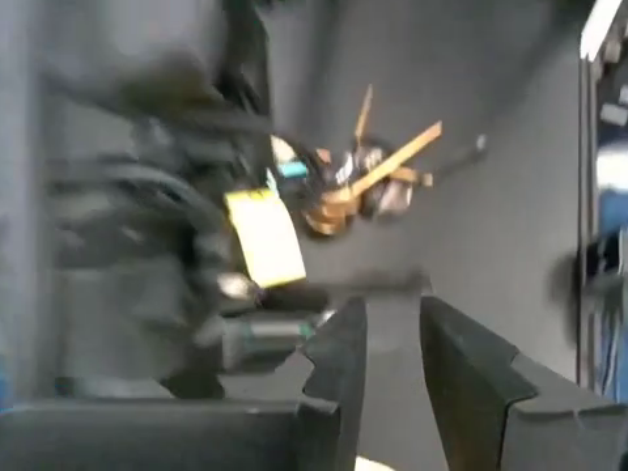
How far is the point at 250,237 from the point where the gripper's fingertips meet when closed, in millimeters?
71

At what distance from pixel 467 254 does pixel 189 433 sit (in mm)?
372

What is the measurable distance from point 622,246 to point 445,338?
34.4 centimetres

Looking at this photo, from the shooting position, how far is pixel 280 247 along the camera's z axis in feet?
0.56

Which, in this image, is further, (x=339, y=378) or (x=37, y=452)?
(x=339, y=378)

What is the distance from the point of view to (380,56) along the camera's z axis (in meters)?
0.47

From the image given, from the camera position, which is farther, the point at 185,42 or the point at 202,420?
the point at 185,42

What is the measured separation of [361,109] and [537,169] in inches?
7.64

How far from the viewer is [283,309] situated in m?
0.17

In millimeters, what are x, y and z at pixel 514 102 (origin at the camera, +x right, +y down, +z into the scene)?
(228, -151, 461)

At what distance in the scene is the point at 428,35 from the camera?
0.49 meters

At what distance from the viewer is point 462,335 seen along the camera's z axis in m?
0.08

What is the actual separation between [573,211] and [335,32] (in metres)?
0.32

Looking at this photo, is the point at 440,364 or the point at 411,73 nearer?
the point at 440,364

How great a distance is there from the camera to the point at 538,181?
0.42 meters

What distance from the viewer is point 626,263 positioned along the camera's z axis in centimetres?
32.6

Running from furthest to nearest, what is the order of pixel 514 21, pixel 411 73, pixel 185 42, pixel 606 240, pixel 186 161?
pixel 514 21 > pixel 411 73 > pixel 606 240 > pixel 186 161 > pixel 185 42

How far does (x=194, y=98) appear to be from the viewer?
143 millimetres

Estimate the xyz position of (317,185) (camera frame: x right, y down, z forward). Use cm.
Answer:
(0.4, -4.5, 38.6)

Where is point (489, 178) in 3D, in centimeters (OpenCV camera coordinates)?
(17.8, -5.7, 41.4)

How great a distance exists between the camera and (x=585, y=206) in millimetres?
410

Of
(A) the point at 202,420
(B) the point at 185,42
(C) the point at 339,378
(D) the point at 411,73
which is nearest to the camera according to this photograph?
(A) the point at 202,420

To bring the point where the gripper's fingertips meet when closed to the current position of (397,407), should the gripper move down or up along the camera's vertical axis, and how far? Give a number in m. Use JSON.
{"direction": "down", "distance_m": 0.111}

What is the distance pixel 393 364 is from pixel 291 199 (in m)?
0.17

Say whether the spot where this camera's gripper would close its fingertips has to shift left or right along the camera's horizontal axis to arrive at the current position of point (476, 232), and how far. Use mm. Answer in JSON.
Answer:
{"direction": "right", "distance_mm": 134}

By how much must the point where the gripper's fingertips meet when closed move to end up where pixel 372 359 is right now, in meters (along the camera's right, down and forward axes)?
(0.027, 0.078, 0.223)
